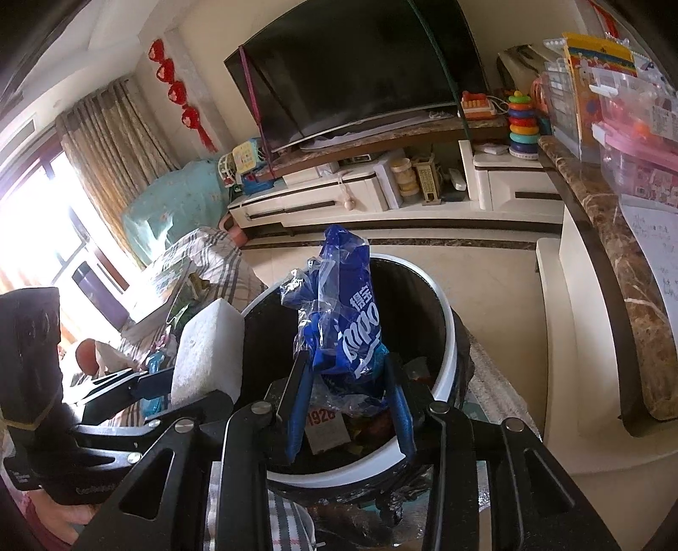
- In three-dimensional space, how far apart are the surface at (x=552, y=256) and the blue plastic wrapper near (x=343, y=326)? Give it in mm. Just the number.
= 791
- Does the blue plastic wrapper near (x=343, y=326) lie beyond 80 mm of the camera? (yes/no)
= Yes
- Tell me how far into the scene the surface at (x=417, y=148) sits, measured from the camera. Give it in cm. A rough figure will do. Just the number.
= 100
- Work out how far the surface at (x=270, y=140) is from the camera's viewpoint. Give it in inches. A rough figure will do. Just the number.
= 51
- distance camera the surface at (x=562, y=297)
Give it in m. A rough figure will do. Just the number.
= 0.50
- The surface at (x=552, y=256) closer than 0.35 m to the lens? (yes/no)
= No
